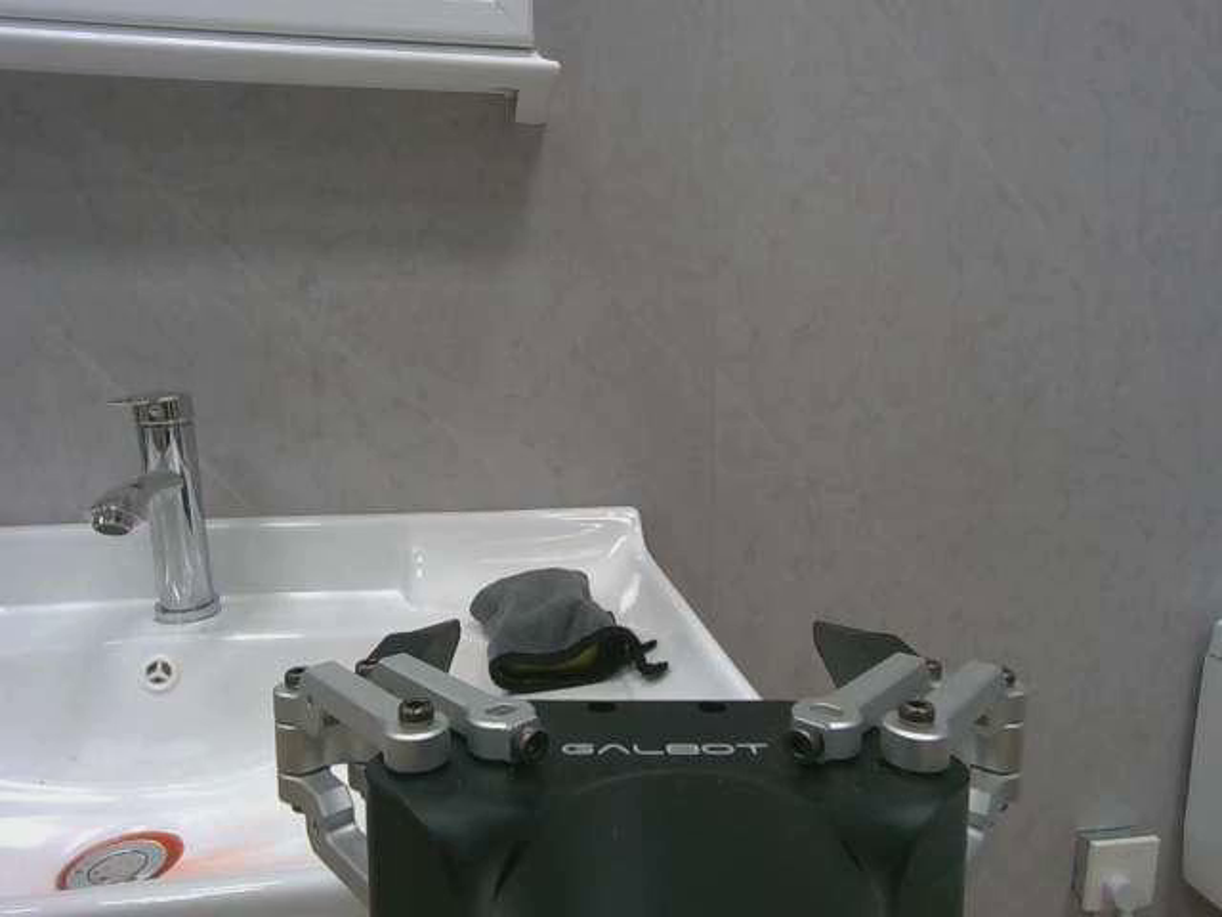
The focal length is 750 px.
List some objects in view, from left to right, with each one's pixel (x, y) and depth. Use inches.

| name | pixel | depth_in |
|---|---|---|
| white ceramic sink | [119, 721] | 22.8 |
| orange white drain stopper | [140, 854] | 20.5 |
| chrome faucet | [167, 495] | 23.8 |
| white wall cabinet | [422, 44] | 22.3 |
| gray cloth pouch | [545, 629] | 20.0 |
| white power plug | [1116, 870] | 34.2 |

